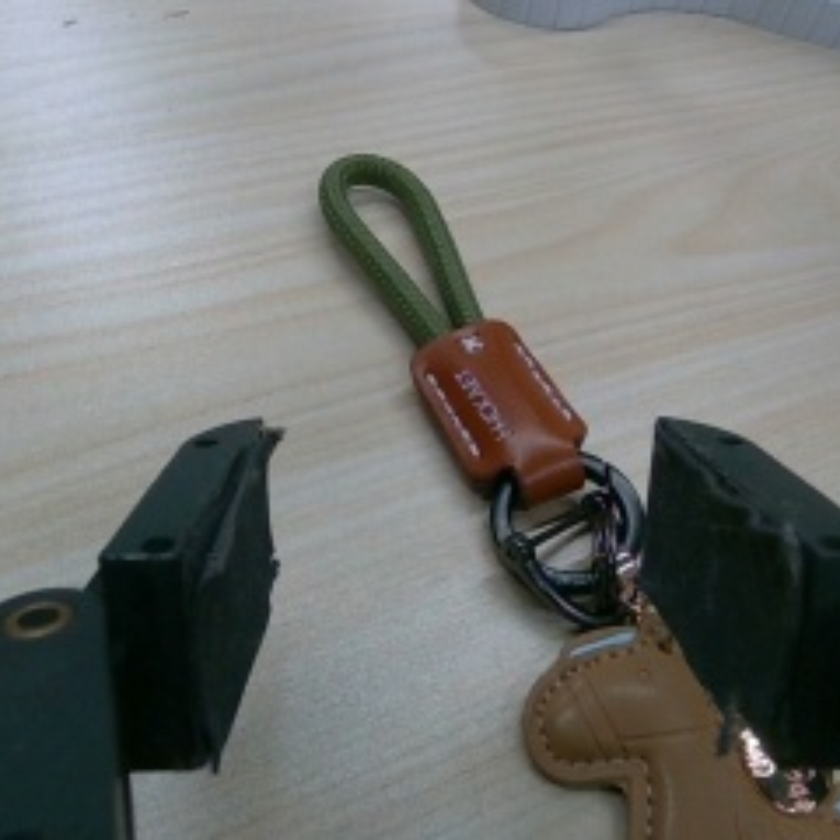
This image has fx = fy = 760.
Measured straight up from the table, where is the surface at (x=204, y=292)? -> around 0.0 centimetres
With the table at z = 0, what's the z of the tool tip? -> around 2.9 centimetres
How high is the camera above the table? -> around 12.3 centimetres
